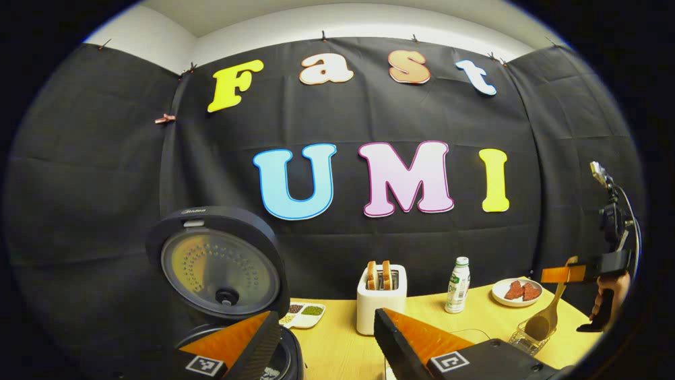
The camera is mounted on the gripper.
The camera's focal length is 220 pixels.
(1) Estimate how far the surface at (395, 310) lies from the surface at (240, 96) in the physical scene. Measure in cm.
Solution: Roughly 111.4 cm.
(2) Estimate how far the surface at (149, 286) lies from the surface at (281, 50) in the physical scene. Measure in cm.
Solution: Roughly 143.6 cm.
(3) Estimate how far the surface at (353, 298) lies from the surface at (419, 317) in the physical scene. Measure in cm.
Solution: Roughly 33.5 cm.
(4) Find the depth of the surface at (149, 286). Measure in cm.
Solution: About 57.0 cm from the camera.
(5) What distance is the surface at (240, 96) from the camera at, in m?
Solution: 0.856 m or so.
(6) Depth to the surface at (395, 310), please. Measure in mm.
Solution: About 439 mm.
